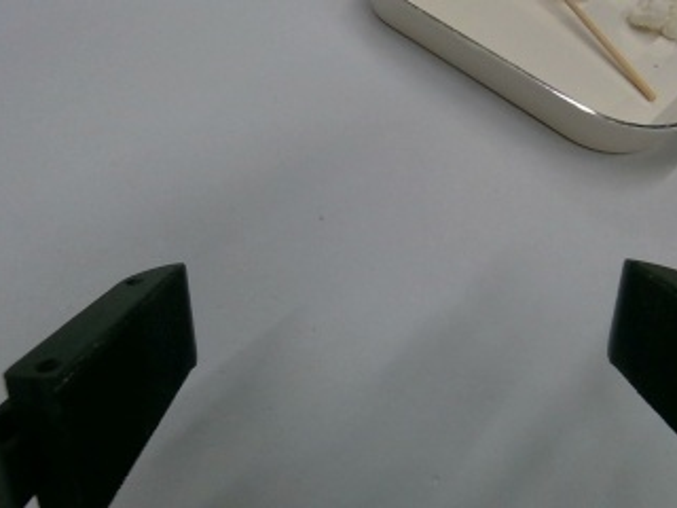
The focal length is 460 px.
What is the depth value of the spot at (189,233)? A rough figure will do. Tell me briefly. Answer: 0.14 metres.
How far do you reckon the spot at (212,333) is from the spot at (305,24)? A rough figure will do. Tell me briefly. Answer: Estimated: 0.14 metres.
Along the viewing direction, how far away is the spot at (199,233)? A rough figure will do. Tell me briefly. Answer: Approximately 0.14 metres.
Range to the spot at (673,426)? A rough figure will do. Tell me briefly. Answer: Looks like 0.08 metres.
Which is more close to camera, the spot at (305,24) or the spot at (360,462)? Answer in a sentence. Answer: The closer one is the spot at (360,462).
The spot at (212,333) — depth? A rough figure will do. Answer in a sentence. Answer: The camera is 0.12 metres from the spot at (212,333).
